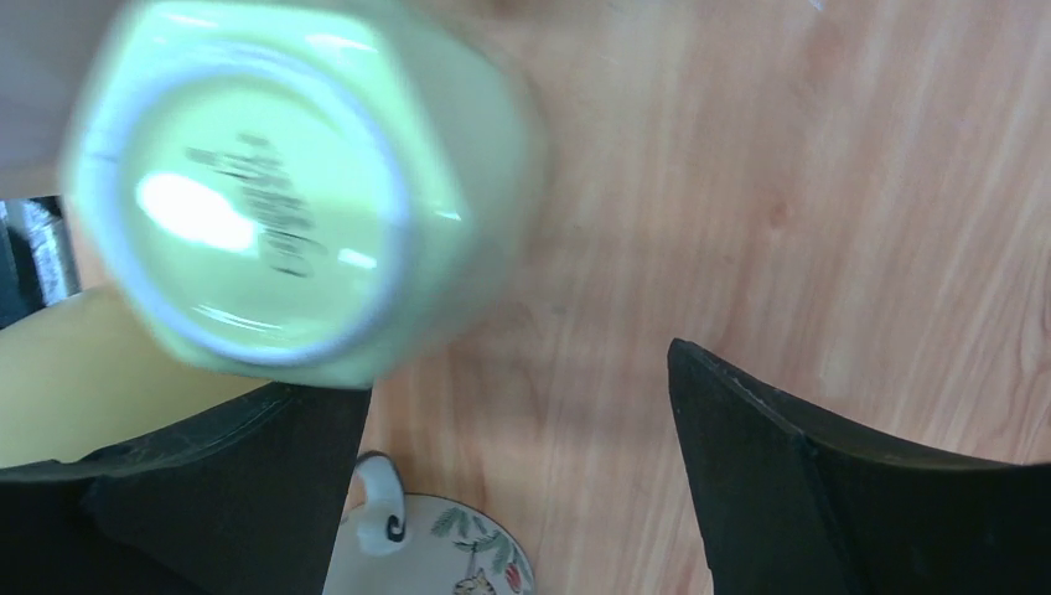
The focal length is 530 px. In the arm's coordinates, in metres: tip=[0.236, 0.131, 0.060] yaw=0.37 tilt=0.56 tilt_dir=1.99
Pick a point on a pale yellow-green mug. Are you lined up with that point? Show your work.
Pale yellow-green mug: pixel (300, 160)
Spot straight below the gripper: (509, 301)
Error right in the image: about -0.022 m
Error up in the image: about 0.059 m
Image right, in the arm's axes = (cos(yaw), sin(yaw)) = (cos(0.37), sin(0.37)) = (0.932, 0.362)
Image up, in the arm's axes = (-sin(yaw), cos(yaw)) = (-0.362, 0.932)
Move = error right * image right + error up * image up = -0.022 * (0.932, 0.362) + 0.059 * (-0.362, 0.932) = (-0.042, 0.047) m
Target = tip + move = (0.236, 0.131) + (-0.042, 0.047) = (0.194, 0.178) m
Distance to move = sqrt((-0.042)^2 + 0.047^2) = 0.063 m
Lined up (within 0.02 m)? 0.063 >= 0.02, so no
